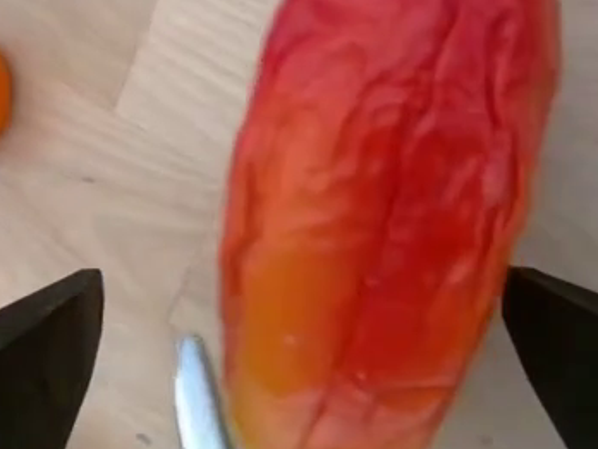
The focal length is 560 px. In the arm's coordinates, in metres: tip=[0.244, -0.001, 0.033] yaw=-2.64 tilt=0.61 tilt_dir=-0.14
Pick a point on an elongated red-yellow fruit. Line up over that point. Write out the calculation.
Elongated red-yellow fruit: pixel (389, 147)
Where the gripper would land: (302, 288)
Offset right in the image ≈ 0.021 m
Offset up in the image ≈ 0.026 m
Image right, in the arm's axes = (cos(yaw), sin(yaw)) = (cos(-2.64), sin(-2.64)) = (-0.877, -0.481)
Image up, in the arm's axes = (-sin(yaw), cos(yaw)) = (0.481, -0.877)
Move = offset right · image right + offset up · image up = 0.021 · (-0.877, -0.481) + 0.026 · (0.481, -0.877) = (-0.006, -0.033) m
Target = tip + move = (0.244, -0.001) + (-0.006, -0.033) = (0.238, -0.034) m
Length of the move = √((-0.006)² + (-0.033)²) = 0.034 m
Lined up to begin with (within 0.02 m)? 0.034 ≥ 0.02, so no
